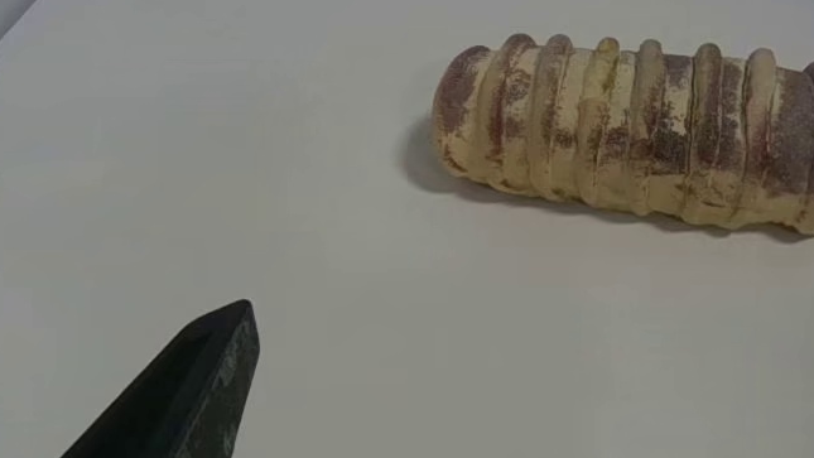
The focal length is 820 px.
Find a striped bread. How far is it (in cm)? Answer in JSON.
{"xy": [659, 134], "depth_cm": 24.7}
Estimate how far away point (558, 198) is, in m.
0.275
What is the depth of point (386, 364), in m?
0.232
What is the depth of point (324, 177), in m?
0.296
